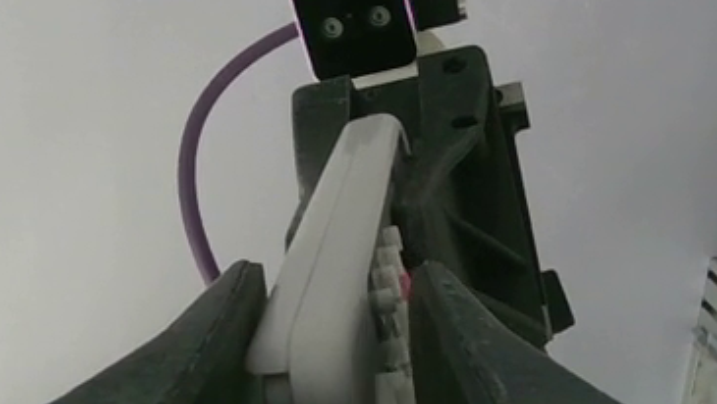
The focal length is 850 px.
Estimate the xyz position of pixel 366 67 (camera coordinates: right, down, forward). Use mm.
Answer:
(3, -50, 315)

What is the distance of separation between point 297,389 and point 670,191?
68.7cm

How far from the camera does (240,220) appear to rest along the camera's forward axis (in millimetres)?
718

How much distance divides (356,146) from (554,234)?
0.58 meters

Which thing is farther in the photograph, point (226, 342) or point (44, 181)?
point (44, 181)

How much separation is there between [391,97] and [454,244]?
0.08 meters

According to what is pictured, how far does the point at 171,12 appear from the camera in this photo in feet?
2.13

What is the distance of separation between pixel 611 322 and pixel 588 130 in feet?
0.62

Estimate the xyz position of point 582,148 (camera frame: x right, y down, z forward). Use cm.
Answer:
(18.8, -4.6, 71.9)

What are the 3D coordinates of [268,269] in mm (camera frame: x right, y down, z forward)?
(-78, 58, 733)

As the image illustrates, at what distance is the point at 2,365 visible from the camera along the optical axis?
2.475 ft

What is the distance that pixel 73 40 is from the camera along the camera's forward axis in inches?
25.68

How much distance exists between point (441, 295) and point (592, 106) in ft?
2.03

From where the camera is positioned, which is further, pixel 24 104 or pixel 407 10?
pixel 24 104

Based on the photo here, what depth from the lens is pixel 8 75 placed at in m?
0.66

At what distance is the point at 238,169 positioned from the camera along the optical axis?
2.303 feet

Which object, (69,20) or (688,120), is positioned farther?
(688,120)

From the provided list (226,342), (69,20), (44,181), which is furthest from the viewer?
(44,181)

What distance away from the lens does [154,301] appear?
741 millimetres

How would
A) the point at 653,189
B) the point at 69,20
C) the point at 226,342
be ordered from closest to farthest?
1. the point at 226,342
2. the point at 69,20
3. the point at 653,189

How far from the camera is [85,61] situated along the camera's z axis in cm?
65.9

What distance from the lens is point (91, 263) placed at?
72.4 centimetres

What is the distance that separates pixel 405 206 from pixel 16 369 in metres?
0.67
